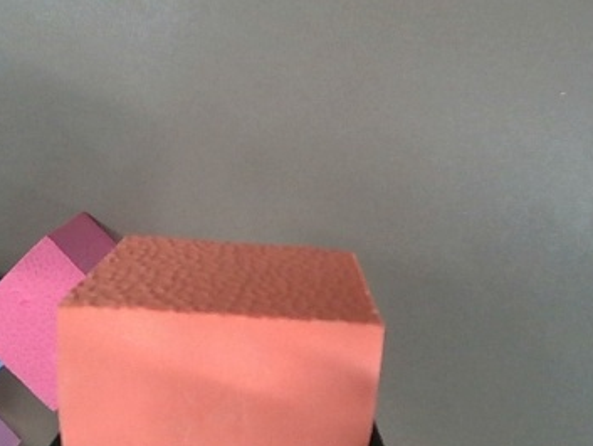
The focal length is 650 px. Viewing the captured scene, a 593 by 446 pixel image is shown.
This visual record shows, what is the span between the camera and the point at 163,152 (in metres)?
0.331

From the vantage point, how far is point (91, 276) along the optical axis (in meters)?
0.128

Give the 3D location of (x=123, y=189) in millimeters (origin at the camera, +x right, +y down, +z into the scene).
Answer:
(-90, -18, 335)

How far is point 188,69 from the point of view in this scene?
0.322 metres

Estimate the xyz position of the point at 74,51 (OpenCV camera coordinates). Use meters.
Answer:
(-0.111, -0.086, 0.318)

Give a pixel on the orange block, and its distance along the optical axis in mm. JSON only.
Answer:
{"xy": [217, 419], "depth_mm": 118}

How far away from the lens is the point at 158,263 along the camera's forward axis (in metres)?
0.142

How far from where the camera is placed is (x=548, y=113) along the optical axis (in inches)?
13.11

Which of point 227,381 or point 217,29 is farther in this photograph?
point 217,29

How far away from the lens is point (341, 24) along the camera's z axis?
12.59 inches

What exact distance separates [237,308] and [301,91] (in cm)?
22.5

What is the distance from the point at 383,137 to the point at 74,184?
0.529 feet

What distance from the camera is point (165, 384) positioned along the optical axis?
0.115 meters

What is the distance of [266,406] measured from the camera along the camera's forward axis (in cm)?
11.8

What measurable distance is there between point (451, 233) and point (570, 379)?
0.357 feet

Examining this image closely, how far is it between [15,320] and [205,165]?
0.117 m

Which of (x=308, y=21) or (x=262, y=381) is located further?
(x=308, y=21)
